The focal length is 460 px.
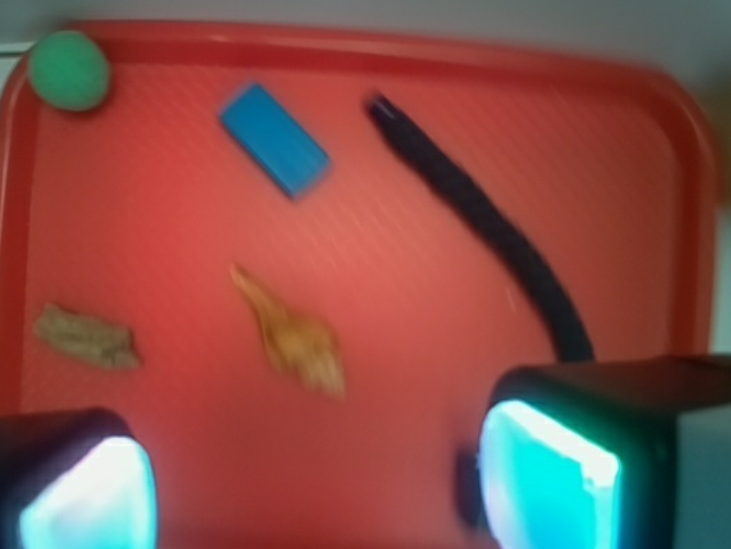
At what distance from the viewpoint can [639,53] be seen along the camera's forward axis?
0.241 metres

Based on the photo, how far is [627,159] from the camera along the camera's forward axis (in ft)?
0.861

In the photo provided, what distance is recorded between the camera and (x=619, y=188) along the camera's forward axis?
0.262m

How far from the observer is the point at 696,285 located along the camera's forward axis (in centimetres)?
26.1

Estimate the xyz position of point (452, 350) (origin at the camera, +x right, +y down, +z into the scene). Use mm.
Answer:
(47, 42, 254)

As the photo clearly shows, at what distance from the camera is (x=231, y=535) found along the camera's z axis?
0.245m

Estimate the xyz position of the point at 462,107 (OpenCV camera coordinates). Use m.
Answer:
(0.053, -0.091, 0.253)

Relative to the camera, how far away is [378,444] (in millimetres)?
251

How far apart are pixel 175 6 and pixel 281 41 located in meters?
0.055

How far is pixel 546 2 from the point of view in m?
0.211

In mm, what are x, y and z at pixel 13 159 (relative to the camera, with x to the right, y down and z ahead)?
(-190, -63, 223)

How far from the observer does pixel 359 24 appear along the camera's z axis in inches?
9.08

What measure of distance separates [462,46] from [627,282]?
15.8cm

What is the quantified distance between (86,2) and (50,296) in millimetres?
155

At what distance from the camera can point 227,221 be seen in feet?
0.795

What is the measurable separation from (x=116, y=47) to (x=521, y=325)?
265 mm

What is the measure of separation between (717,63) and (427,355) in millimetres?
223

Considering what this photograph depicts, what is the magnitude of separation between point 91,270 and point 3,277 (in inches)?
1.84
